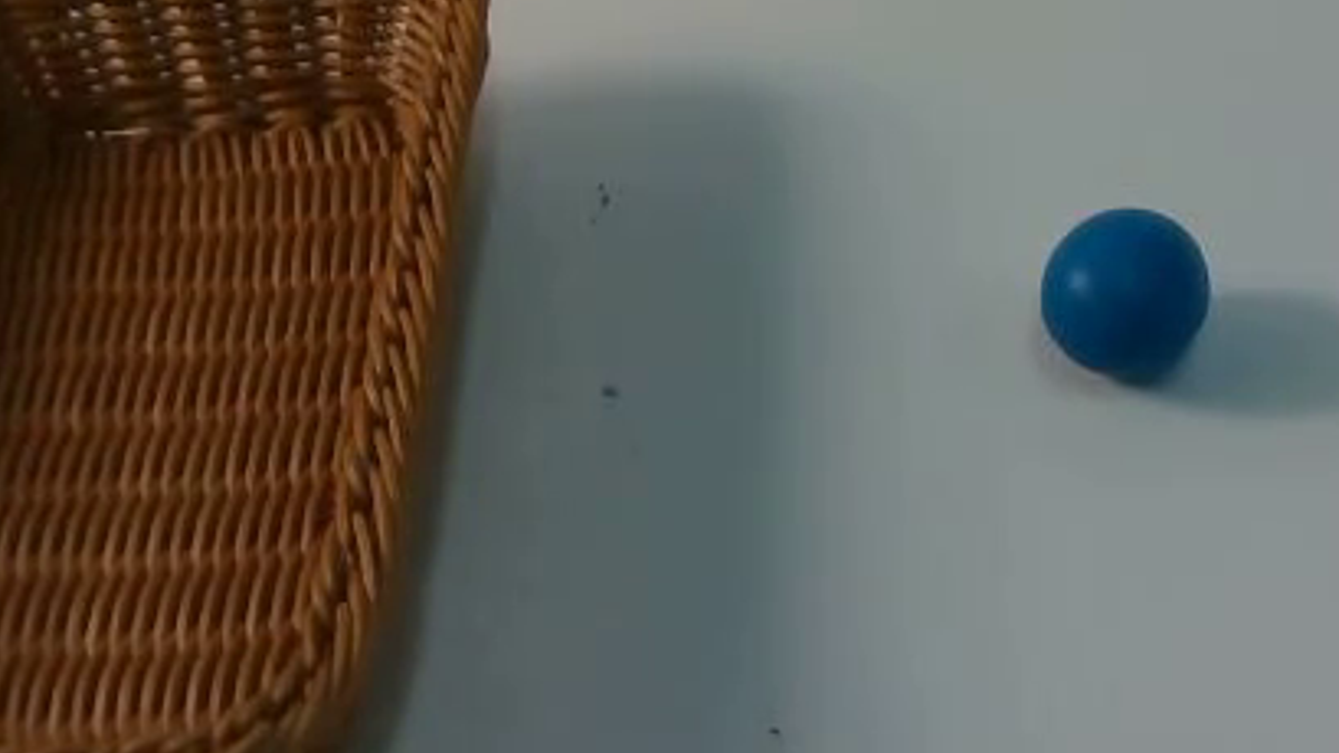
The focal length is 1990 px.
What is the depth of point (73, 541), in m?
0.492
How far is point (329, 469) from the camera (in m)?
0.499
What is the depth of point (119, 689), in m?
0.463
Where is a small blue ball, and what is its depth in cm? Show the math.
Pixel: (1127, 289)
Edges: (1045, 260), (1203, 323)
Size in pixels = √((1203 - 1045)² + (323 - 260)²) = 170 px
True size ≈ 4.2 cm
Depth = focal length × true size / size in pixels = 1990 × 4.2 / 170 = 49.2 cm
